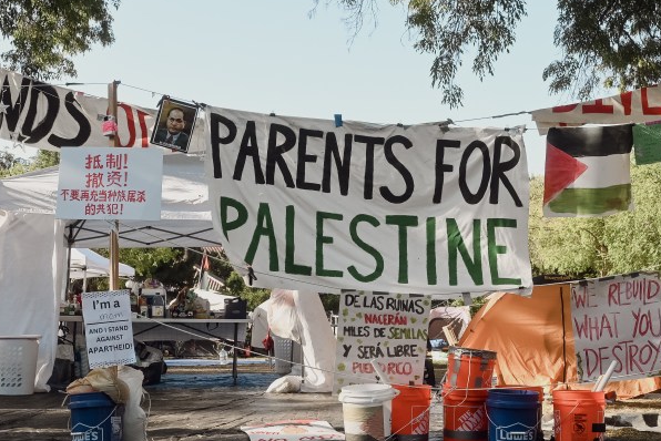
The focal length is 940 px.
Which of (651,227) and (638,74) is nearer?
(638,74)

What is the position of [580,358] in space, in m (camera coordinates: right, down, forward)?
(2.93, 1.62, 10.91)

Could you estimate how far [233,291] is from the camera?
45528mm

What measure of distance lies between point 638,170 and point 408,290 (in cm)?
2351

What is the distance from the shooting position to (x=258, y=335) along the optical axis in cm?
1513

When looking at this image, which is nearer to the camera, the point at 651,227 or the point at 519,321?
the point at 519,321

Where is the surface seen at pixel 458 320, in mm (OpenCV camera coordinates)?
(2689, 2112, 19610)

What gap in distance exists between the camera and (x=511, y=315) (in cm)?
1309

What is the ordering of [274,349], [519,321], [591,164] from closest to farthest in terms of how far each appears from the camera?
[591,164] < [519,321] < [274,349]

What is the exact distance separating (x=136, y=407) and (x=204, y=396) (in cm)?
500

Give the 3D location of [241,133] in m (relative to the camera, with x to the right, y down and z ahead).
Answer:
(-0.86, -0.83, 9.16)

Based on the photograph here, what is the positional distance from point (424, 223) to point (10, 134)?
4.71 m

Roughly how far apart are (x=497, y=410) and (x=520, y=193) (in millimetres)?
2227

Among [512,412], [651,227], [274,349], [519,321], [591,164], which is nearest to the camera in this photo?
[512,412]

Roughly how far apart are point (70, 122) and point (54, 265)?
141 inches

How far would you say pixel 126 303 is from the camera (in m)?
8.86

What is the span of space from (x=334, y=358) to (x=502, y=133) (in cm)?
545

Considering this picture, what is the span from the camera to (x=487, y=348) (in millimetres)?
13132

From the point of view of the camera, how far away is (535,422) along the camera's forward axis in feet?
27.8

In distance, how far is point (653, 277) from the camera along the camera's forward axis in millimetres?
10856

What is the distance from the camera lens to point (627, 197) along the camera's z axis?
9865 mm

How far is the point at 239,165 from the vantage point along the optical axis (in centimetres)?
910

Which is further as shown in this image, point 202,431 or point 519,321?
point 519,321
